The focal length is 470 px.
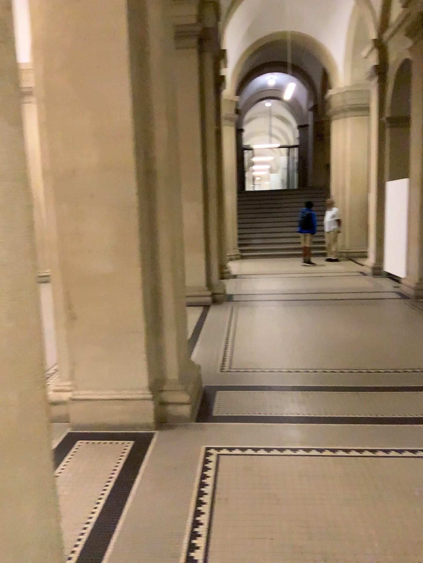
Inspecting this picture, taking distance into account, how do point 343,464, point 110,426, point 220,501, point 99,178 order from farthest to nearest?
point 110,426 → point 99,178 → point 343,464 → point 220,501

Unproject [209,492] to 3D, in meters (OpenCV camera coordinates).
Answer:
(-0.02, 1.14, 2.50)

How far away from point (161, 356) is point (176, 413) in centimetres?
42

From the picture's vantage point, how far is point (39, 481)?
1175 mm

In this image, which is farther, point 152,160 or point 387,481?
point 152,160

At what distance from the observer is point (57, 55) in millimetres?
3055

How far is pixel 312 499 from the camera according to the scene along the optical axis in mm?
2420

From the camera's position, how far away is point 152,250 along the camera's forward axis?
327 cm

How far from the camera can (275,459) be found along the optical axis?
2812 millimetres

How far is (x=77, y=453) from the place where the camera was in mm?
2990

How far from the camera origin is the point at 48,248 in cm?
334

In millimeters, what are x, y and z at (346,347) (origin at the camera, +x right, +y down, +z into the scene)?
(1383, 702, 4848)

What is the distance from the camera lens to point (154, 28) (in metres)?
3.07

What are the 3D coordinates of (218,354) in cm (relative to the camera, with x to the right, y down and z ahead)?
(6, 77, 483)

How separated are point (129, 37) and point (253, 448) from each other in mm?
2717

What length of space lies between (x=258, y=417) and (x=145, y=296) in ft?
3.92

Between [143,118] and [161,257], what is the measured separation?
94 centimetres

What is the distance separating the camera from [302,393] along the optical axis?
380cm

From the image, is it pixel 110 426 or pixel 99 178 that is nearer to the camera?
pixel 99 178

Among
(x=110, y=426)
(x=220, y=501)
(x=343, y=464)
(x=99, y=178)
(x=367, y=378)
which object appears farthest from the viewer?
(x=367, y=378)

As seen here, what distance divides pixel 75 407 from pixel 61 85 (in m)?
2.19

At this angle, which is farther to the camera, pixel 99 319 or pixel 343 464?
pixel 99 319

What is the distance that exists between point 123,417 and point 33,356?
7.67 ft
